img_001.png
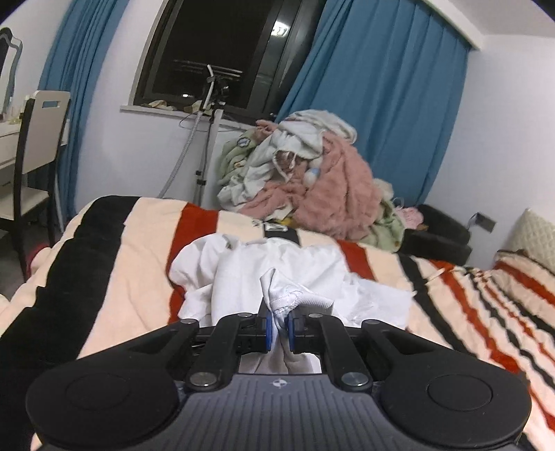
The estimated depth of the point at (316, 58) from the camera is 1.32 metres.
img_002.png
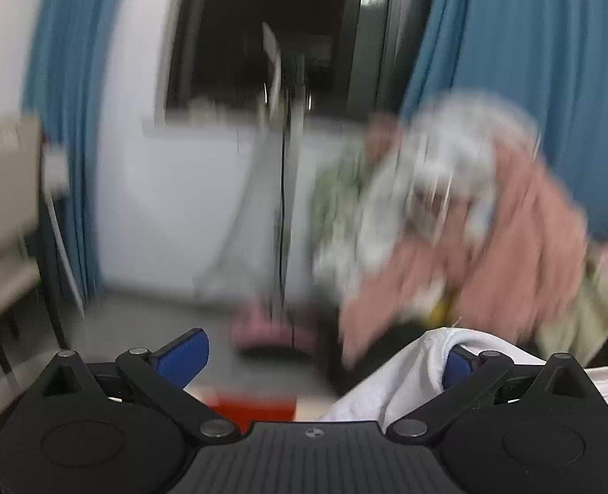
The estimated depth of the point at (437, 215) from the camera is 0.75 metres.
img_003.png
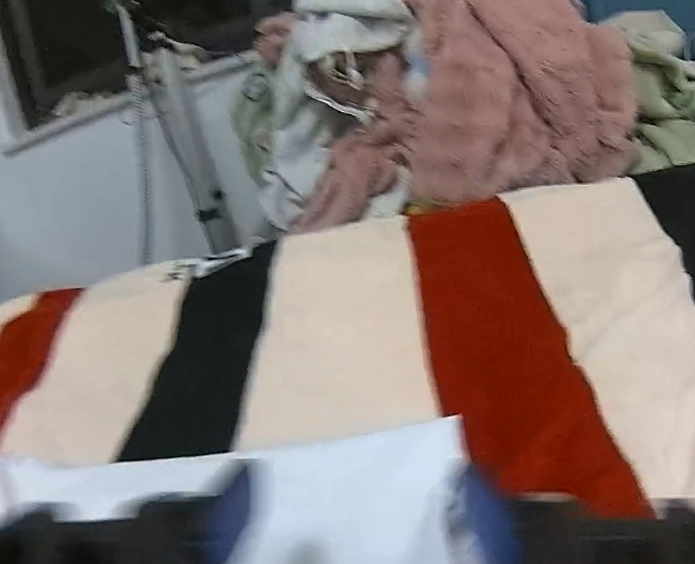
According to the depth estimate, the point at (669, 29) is 1.26 metres from the camera.
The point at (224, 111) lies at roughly 1.47 metres from the camera.
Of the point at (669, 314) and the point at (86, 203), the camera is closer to the point at (669, 314).
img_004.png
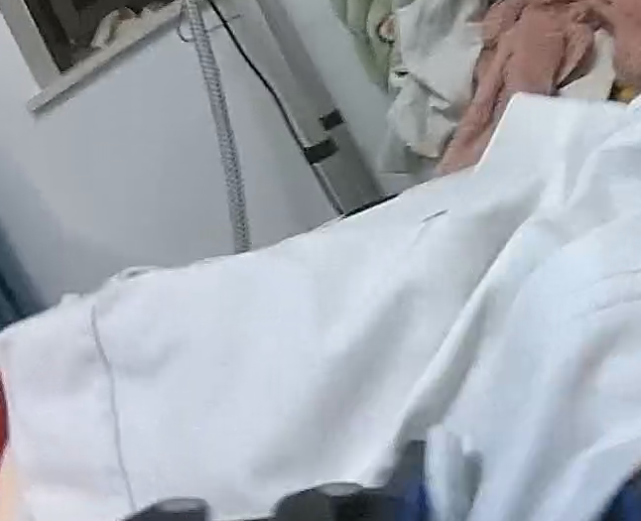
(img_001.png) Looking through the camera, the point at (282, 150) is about 1.15 metres away.
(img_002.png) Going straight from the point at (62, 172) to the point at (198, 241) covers 0.69 metres.
